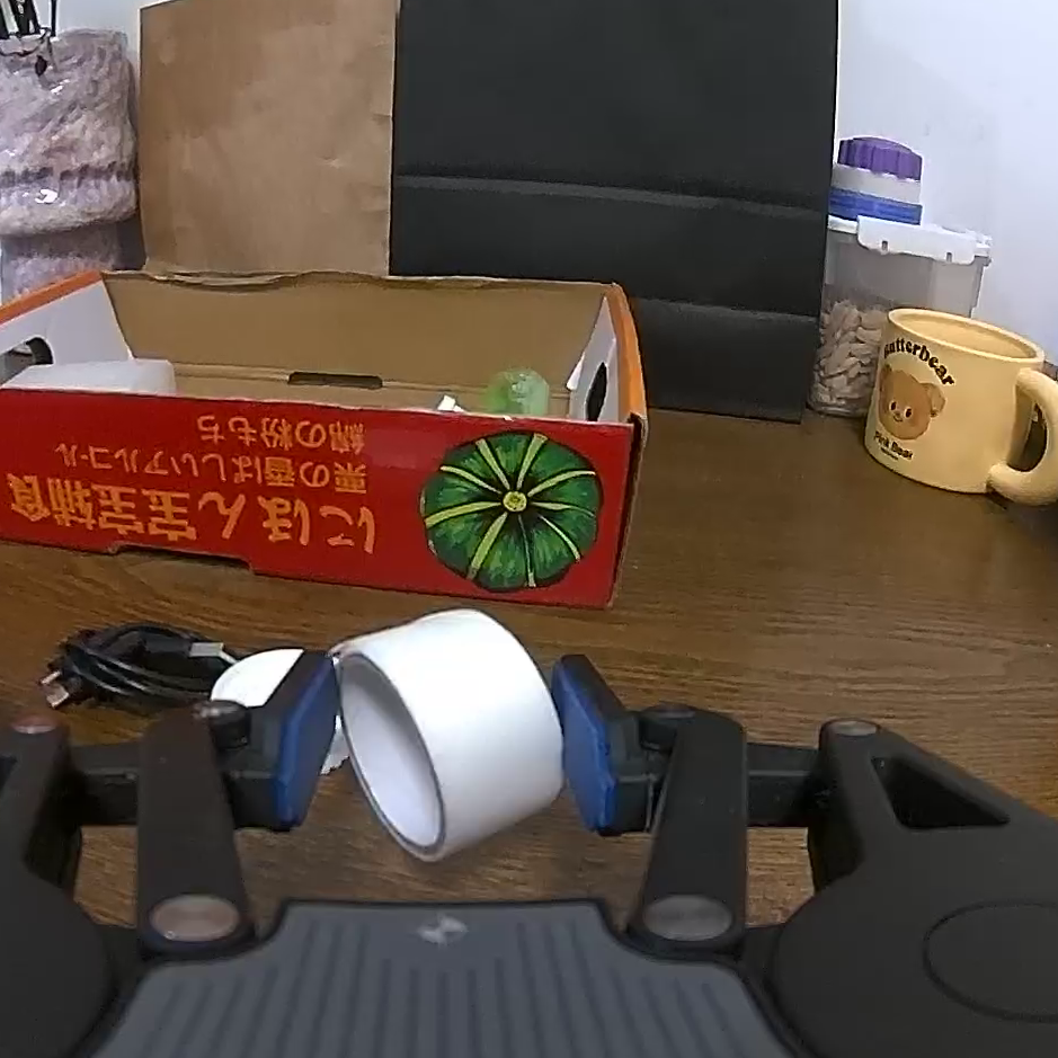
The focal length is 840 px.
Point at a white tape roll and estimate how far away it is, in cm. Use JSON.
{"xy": [452, 726], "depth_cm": 12.7}
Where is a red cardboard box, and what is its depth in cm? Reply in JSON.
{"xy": [302, 446], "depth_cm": 27.5}
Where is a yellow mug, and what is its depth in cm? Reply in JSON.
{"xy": [959, 385], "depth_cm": 36.3}
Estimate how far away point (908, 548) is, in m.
0.33
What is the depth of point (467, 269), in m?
0.48
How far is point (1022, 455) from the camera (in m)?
0.38
